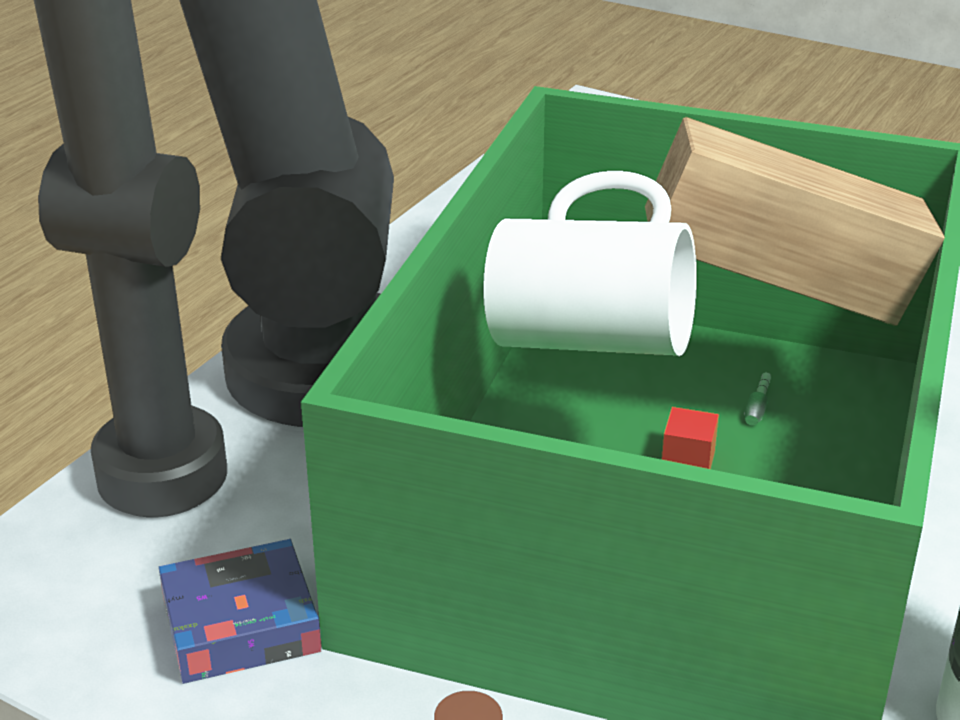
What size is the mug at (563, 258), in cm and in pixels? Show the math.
Actual span: about 12.5 cm
Edge pixels: (487, 254), (695, 265)
Span in the image = sqrt((695 - 487)^2 + (265 - 254)^2) = 208 px
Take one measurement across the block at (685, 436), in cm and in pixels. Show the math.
Actual span: about 3.2 cm
Edge pixels: (664, 433), (715, 441)
Span in the image = sqrt((715 - 664)^2 + (441 - 433)^2) = 52 px
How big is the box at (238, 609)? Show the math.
Actual span: about 7.8 cm
Edge pixels: (169, 625), (309, 593)
Span in the image = sqrt((309 - 169)^2 + (625 - 593)^2) = 144 px
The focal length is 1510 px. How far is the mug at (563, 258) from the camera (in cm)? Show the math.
Distance from the camera = focal length * actual span / span in the image = 1510 * 12.5 / 208 = 90.7 cm
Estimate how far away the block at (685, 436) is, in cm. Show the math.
Distance from the camera = focal length * actual span / span in the image = 1510 * 3.2 / 52 = 92.9 cm
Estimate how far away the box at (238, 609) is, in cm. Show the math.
Distance from the camera = focal length * actual span / span in the image = 1510 * 7.8 / 144 = 81.8 cm
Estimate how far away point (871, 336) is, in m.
1.07
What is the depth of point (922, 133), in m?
2.90
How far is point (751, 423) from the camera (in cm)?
100.6
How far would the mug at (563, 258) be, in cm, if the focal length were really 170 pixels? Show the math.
Distance from the camera = focal length * actual span / span in the image = 170 * 12.5 / 208 = 10.2 cm
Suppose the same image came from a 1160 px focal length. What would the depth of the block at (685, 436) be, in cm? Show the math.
Distance from the camera = focal length * actual span / span in the image = 1160 * 3.2 / 52 = 71.4 cm
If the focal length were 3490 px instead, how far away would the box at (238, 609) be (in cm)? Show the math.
Distance from the camera = focal length * actual span / span in the image = 3490 * 7.8 / 144 = 189.0 cm
